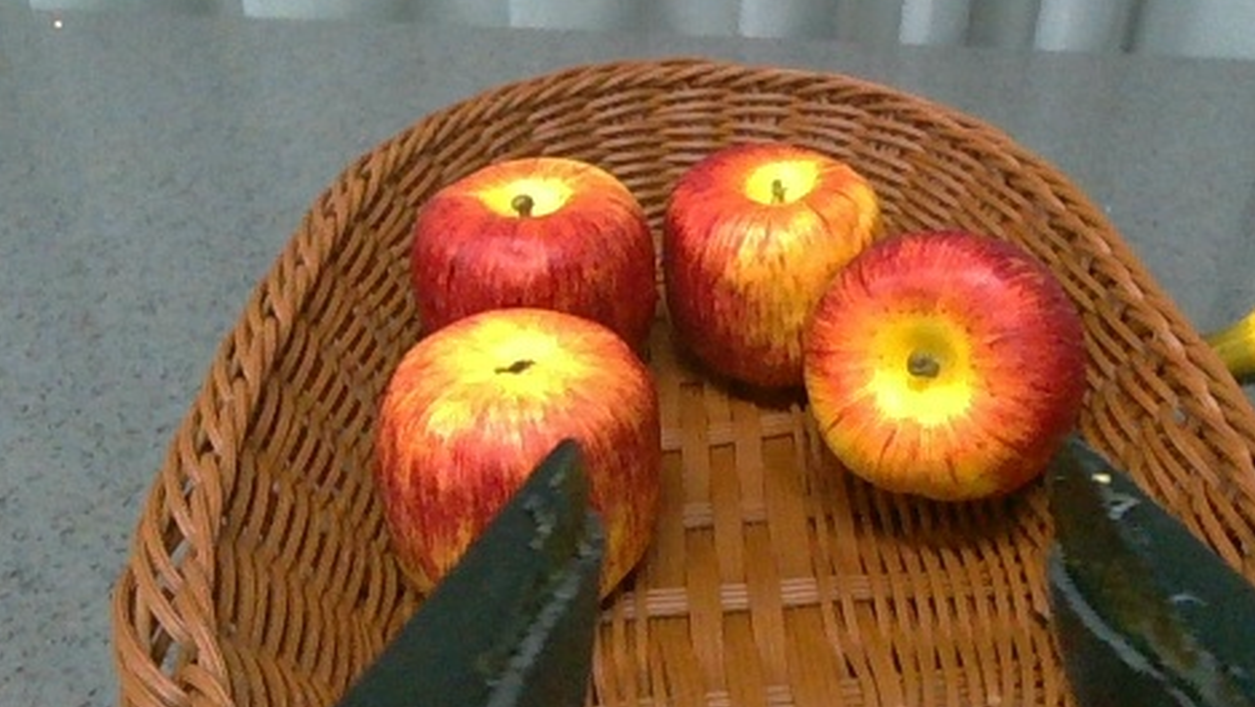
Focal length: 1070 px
Is the width of the streaked apple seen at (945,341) small enough for fingers that open to 90mm?

Yes

Measured from the camera's view, what's the offset of the streaked apple seen at (945,341) from the wicker basket seen at (825,670) in left/right, up/down and forward/back?

Right 30mm, then up 76mm, then forward 10mm

